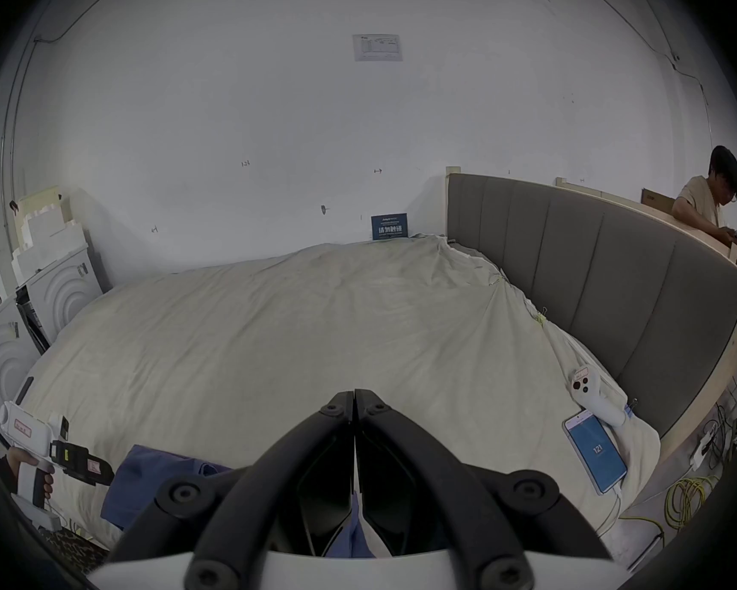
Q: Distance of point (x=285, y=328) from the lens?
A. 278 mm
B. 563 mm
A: B
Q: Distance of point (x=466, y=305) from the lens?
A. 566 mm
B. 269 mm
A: A
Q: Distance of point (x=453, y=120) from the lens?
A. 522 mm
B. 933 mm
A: B
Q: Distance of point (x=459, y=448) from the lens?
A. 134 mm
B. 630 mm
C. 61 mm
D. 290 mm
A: D
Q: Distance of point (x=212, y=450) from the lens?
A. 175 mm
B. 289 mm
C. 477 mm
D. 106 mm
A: B
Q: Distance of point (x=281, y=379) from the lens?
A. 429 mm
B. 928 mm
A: A
